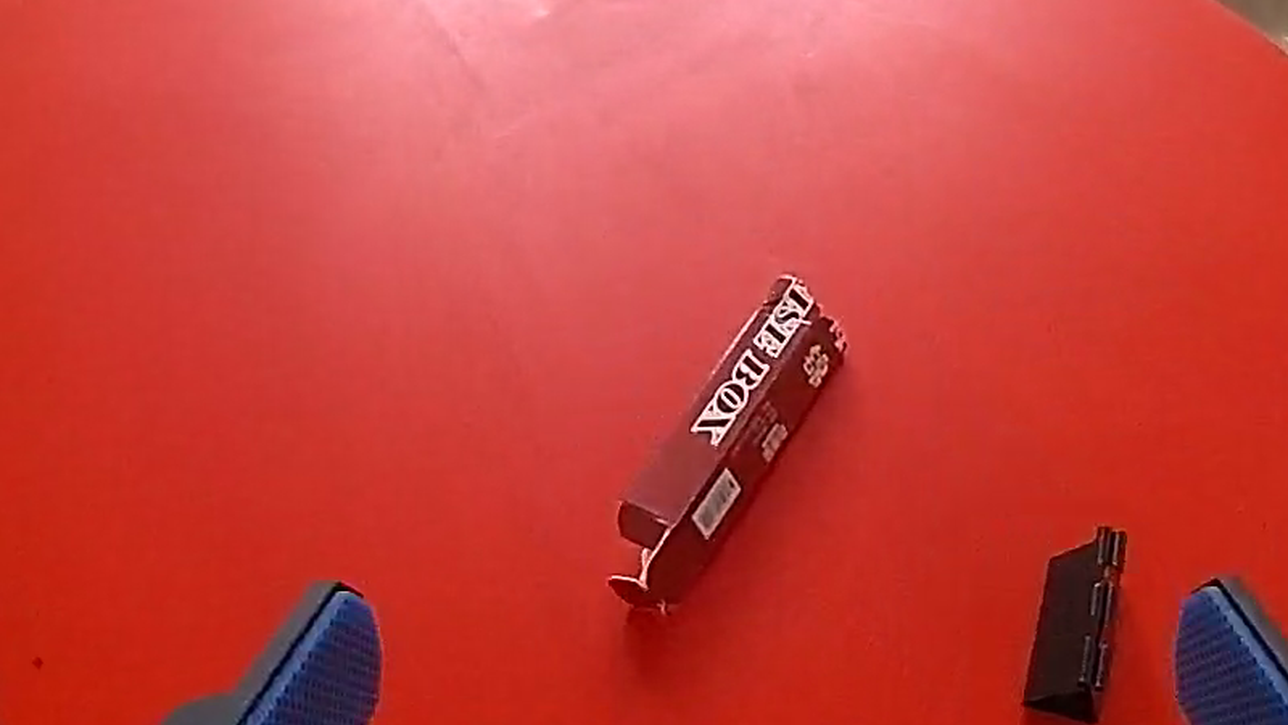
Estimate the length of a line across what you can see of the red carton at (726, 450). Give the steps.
Physical size: about 2.5 cm
Endpoints: (682, 418), (764, 478)
Size in pixels = sqrt((764 - 682)^2 + (478 - 418)^2) = 102 px
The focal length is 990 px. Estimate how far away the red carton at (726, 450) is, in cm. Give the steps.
Depth = focal length * physical size / size in pixels = 990 * 2.5 / 102 = 24.3 cm
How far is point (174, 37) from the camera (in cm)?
35.8
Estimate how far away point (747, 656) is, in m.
0.220
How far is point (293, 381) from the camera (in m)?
0.258
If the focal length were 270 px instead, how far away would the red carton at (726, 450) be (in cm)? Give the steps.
Depth = focal length * physical size / size in pixels = 270 * 2.5 / 102 = 6.6 cm
